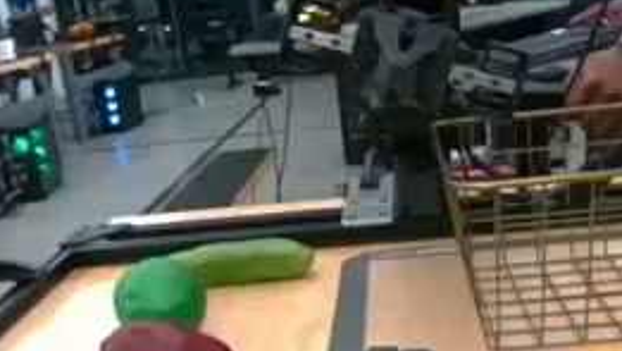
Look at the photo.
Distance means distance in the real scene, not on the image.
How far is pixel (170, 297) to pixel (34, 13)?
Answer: 18.0 ft
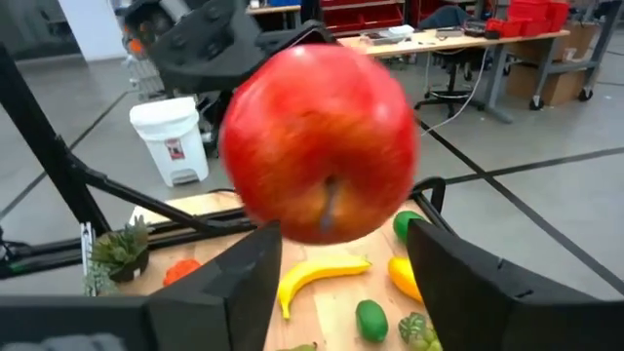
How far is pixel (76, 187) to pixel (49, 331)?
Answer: 2.3 ft
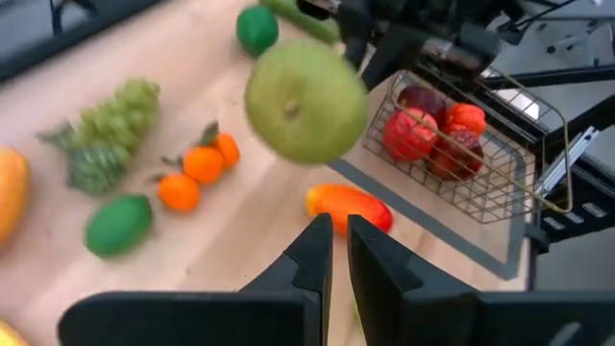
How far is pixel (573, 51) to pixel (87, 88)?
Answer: 13.7 ft
